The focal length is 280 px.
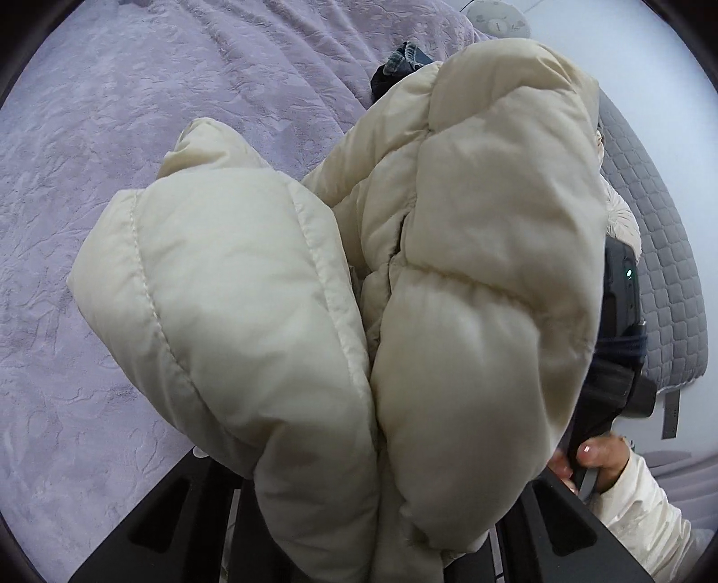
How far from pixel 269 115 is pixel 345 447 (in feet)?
1.081

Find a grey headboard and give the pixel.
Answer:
(663, 252)

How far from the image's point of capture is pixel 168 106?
0.198m

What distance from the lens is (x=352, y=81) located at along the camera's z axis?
0.348 metres

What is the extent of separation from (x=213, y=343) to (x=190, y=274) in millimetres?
15

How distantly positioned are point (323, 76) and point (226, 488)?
0.487 meters

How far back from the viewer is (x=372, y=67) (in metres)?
0.400

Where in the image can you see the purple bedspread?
(135, 156)

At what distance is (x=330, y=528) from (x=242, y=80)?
0.420 m

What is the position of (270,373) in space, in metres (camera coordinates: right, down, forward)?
(-0.017, 0.013, 0.049)

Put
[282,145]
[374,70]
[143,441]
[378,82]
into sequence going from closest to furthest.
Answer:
[143,441]
[282,145]
[378,82]
[374,70]

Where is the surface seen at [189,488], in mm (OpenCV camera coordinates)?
(-47, 50, 52)

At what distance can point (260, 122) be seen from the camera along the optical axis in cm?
24.2

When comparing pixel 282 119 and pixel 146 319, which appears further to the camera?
pixel 282 119

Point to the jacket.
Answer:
(359, 315)

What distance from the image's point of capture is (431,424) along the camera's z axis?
5.1 cm

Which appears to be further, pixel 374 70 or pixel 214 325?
pixel 374 70

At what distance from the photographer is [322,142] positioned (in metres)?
0.273

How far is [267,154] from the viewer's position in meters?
0.240

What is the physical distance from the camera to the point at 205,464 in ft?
0.190
